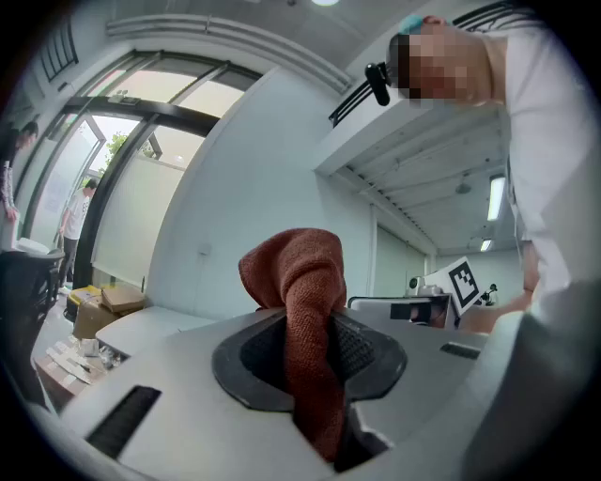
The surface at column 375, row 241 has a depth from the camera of 6.4 ft.
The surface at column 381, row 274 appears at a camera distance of 7.6 ft.
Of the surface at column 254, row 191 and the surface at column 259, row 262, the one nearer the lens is the surface at column 259, row 262.
